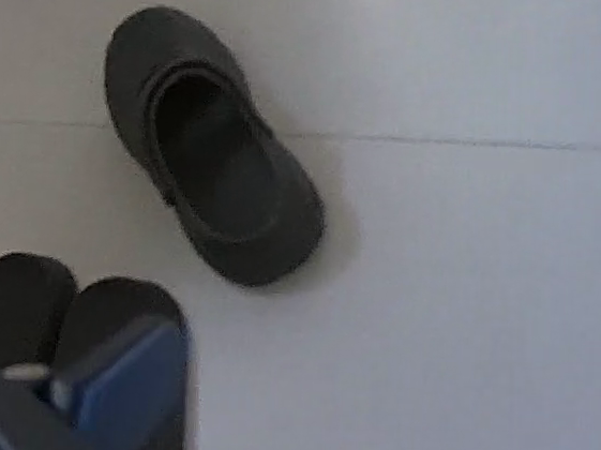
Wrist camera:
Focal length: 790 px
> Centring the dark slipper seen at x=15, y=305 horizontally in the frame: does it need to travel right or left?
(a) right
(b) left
(a) right
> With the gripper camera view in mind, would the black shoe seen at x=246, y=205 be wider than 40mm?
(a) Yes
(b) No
(a) Yes
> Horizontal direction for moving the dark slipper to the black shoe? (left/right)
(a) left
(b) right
(b) right
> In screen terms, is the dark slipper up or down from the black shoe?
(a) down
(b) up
(a) down
